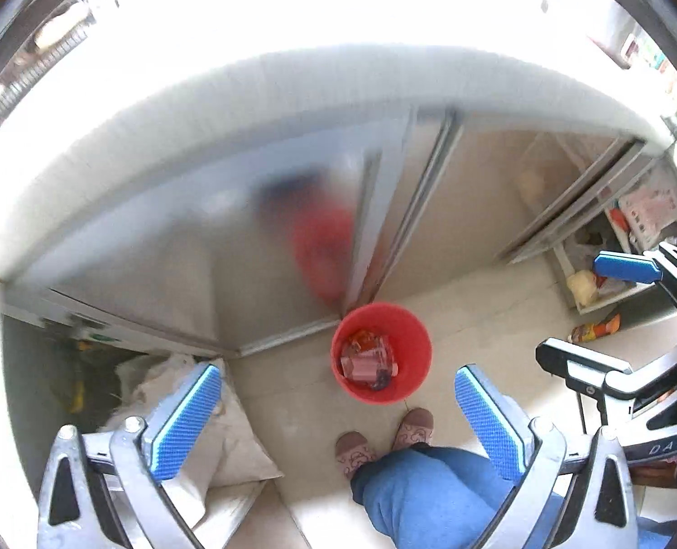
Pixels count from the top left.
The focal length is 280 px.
[request] What distance is the spot at pixel [349, 517] from the camera at (centimetres)?
[reply] Roughly 57.0 cm.
[request] Work out how far the red bin at [416, 342] is from the spot at pixel [496, 319]. Answer in centimetres.
[reply] Roughly 37.0 cm.
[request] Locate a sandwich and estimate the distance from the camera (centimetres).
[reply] I don't see the sandwich anywhere in the frame.
[request] Checking: how far is the spot at pixel [536, 314] from my camera right now (centimetres)?
[reply] Roughly 76.9 cm.
